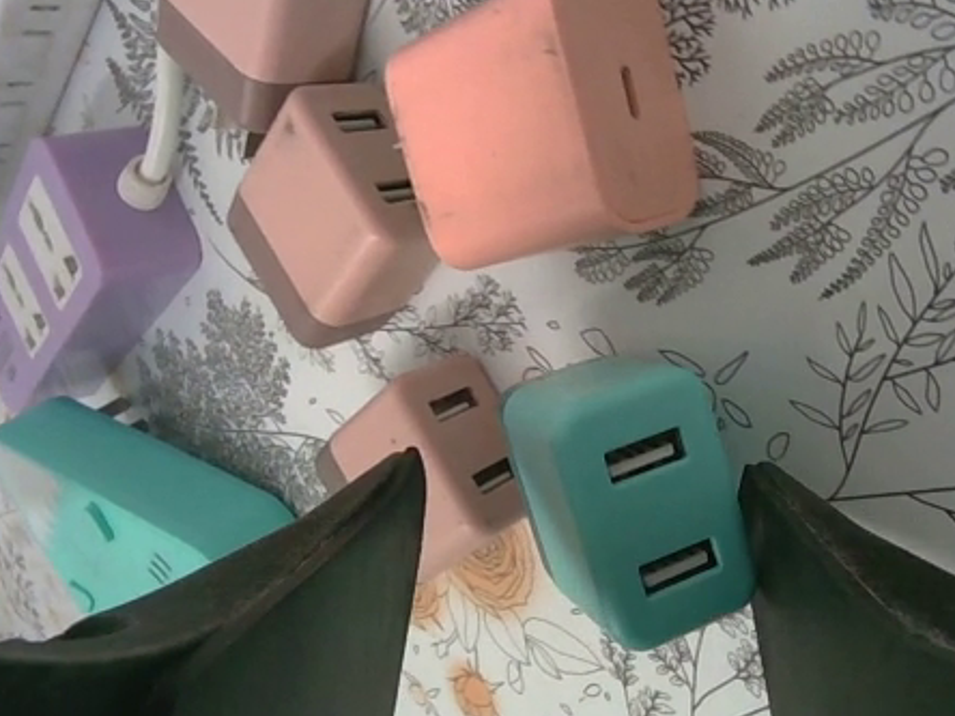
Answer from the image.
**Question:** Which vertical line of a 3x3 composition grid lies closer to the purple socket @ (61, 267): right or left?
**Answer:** left

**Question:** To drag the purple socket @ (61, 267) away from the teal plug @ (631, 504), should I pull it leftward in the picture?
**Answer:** yes

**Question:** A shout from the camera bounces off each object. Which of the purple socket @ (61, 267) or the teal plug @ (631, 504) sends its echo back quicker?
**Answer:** the teal plug

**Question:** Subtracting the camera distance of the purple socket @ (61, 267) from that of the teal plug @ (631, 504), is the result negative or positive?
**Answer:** negative

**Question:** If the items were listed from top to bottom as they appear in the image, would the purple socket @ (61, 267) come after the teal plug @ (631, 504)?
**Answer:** no

